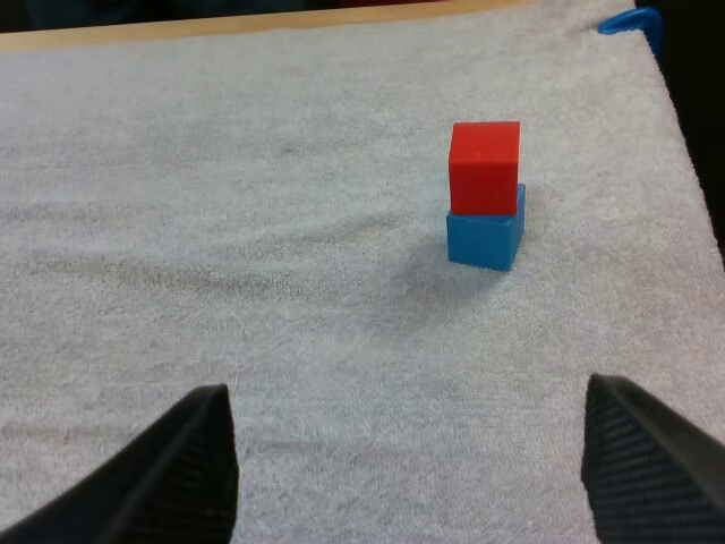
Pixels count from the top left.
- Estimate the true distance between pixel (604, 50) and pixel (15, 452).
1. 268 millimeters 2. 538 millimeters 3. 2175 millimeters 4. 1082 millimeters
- 2
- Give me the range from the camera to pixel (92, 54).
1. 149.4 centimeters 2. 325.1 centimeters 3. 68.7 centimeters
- 3
